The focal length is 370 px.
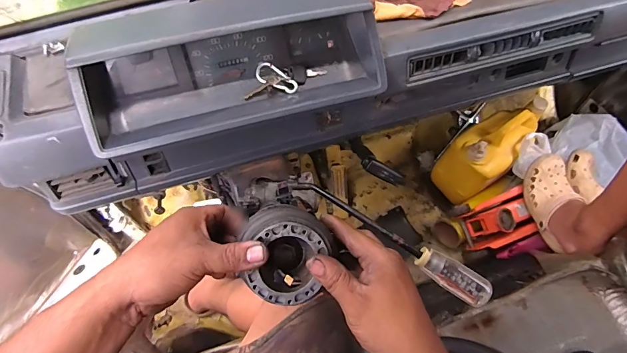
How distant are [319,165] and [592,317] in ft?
2.59

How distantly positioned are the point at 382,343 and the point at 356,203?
2.798 ft

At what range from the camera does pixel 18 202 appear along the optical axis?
726 mm

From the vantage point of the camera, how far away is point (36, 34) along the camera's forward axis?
21.13 inches

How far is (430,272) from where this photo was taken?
52.5 centimetres

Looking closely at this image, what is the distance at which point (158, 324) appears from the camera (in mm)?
1093

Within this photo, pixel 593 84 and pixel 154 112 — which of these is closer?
pixel 154 112

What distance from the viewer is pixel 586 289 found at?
0.65 m

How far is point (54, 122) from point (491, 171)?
0.98 m

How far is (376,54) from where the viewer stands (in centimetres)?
49.0

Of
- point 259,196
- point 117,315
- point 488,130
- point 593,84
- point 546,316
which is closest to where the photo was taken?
point 117,315

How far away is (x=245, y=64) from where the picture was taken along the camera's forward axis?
53.3cm

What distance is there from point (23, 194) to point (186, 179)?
387mm

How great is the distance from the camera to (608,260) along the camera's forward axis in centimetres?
76.2

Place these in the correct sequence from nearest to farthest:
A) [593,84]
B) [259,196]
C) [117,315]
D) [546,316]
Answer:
[117,315]
[259,196]
[546,316]
[593,84]

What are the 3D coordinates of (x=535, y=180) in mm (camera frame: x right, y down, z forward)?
(574, 11, 964)

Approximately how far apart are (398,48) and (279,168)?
0.877ft

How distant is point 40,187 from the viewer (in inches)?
20.40

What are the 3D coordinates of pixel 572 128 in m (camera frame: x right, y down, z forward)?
(0.767, -0.143, 1.102)

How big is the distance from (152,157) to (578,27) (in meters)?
0.68

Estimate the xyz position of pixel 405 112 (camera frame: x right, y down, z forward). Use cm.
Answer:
(16.0, -11.2, 65.1)

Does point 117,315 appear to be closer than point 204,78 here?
Yes

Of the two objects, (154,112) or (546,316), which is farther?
(546,316)
